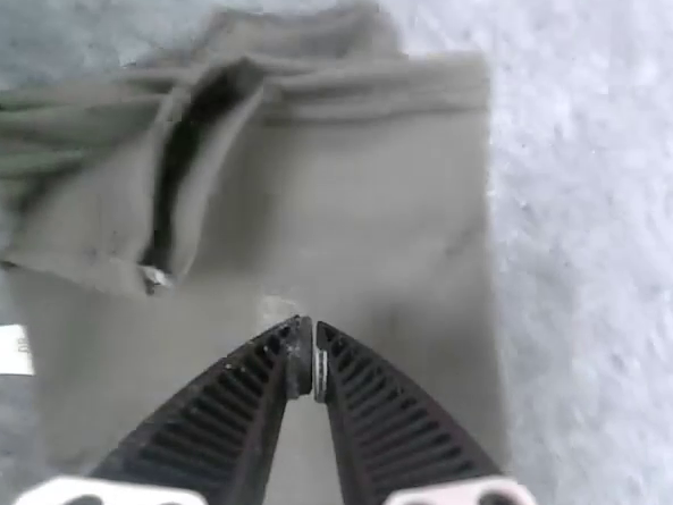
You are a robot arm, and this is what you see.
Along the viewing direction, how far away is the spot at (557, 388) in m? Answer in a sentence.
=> From where the picture was taken, the spot at (557, 388) is about 0.21 m away.
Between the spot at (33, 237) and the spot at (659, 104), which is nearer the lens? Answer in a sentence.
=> Checking the spot at (659, 104) against the spot at (33, 237), the one with less depth is the spot at (33, 237).
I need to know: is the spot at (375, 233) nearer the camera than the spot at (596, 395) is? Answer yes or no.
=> Yes
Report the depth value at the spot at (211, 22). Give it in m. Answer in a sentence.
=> The distance from the camera to the spot at (211, 22) is 0.17 m.
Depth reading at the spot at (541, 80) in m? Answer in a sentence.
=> The estimated depth of the spot at (541, 80) from the camera is 0.19 m.
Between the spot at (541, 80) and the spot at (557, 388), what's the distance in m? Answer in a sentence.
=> The distance separating the spot at (541, 80) and the spot at (557, 388) is roughly 0.12 m.
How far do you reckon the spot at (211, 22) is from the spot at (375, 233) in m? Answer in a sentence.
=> Measured point to point, the spot at (211, 22) and the spot at (375, 233) are 0.09 m apart.
